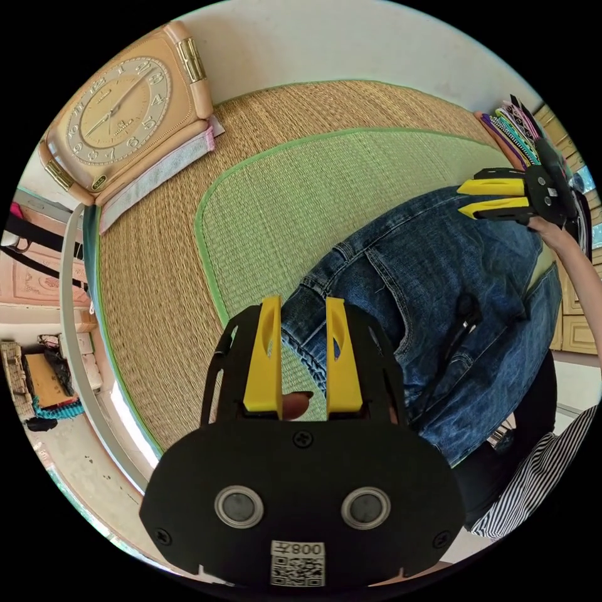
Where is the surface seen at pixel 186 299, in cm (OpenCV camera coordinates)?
(-17.3, -1.1, 22.7)

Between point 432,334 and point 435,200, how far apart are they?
0.226m

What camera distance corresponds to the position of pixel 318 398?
0.223 metres

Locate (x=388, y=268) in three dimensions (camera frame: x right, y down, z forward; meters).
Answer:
(0.113, -0.052, 0.217)

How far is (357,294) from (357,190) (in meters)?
0.164

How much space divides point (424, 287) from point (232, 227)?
0.945 feet

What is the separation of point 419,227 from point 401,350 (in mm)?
188

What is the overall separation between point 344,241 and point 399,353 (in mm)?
155

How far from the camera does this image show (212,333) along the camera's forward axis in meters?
0.227

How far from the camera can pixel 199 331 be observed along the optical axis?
0.227 metres

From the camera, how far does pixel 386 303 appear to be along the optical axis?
0.209 m

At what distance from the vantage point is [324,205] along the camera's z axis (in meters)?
0.227

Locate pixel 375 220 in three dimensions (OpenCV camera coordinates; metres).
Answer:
(0.101, -0.121, 0.219)

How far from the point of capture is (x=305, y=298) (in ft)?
0.628

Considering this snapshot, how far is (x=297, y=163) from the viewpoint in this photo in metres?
0.227

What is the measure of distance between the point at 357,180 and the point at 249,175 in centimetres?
16.9

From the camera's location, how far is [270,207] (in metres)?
0.228

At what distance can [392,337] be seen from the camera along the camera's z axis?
201 millimetres
